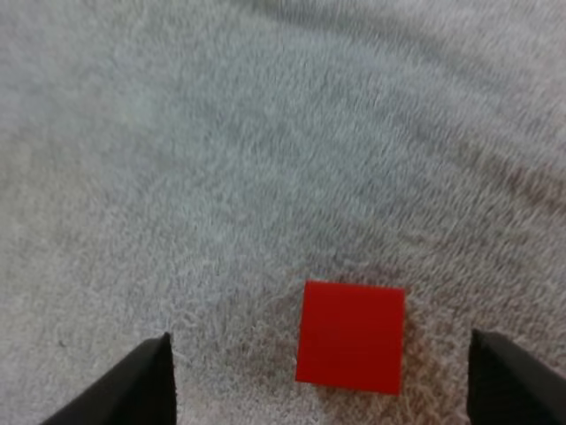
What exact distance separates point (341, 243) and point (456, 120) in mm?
79

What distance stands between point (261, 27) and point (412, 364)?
18.5cm

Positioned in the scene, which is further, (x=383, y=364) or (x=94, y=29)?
(x=94, y=29)

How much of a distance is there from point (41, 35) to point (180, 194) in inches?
5.27

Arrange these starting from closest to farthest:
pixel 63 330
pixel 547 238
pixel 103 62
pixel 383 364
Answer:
1. pixel 383 364
2. pixel 547 238
3. pixel 63 330
4. pixel 103 62

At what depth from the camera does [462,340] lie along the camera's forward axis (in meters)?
0.23

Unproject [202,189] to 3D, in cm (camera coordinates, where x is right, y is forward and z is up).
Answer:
(-4.4, 27.1, 1.6)

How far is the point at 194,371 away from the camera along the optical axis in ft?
0.82

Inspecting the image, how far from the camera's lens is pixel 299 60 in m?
0.28

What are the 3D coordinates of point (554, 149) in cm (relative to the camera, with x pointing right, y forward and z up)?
(11.9, 24.4, 3.2)

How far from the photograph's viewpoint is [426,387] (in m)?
0.23

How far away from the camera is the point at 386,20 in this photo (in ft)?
0.90

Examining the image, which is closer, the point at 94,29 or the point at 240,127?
the point at 240,127

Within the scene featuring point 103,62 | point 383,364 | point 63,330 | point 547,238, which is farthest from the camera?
point 103,62

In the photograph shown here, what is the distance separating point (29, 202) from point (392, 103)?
0.19 m

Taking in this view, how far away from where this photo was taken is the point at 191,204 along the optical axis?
0.27 m

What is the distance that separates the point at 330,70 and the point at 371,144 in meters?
0.05

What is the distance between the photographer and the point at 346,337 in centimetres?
19.8

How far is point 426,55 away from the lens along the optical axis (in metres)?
0.27

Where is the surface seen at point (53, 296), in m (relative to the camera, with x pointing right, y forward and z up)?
(-0.118, 0.271, -0.038)

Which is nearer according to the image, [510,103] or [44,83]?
[510,103]

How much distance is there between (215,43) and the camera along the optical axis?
289 millimetres
